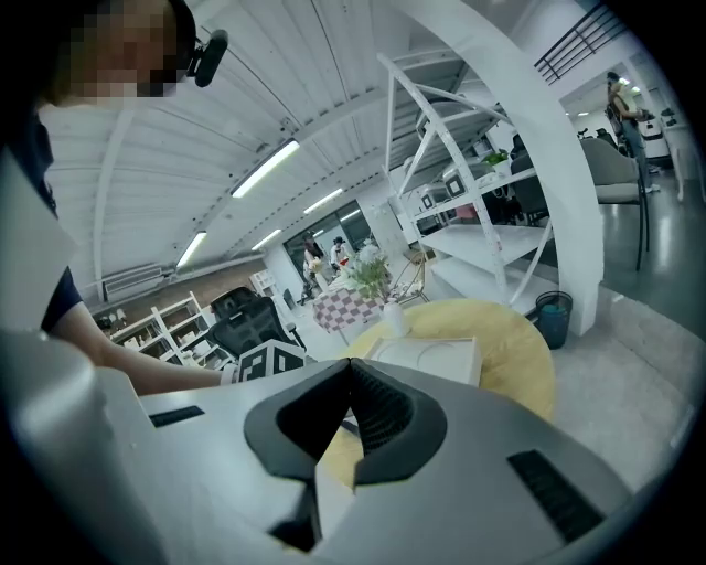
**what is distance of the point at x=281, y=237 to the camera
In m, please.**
approximately 4.63 meters

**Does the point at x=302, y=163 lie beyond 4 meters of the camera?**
nope

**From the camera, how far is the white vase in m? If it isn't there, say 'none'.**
approximately 0.50 meters

